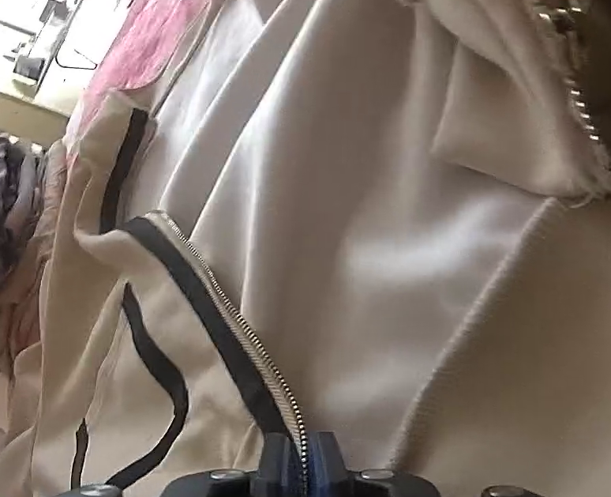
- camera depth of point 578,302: 12.1 cm.
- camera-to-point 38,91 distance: 204.7 cm.
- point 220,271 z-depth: 25.6 cm.
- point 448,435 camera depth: 13.9 cm.
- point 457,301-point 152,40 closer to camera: Point 457,301.
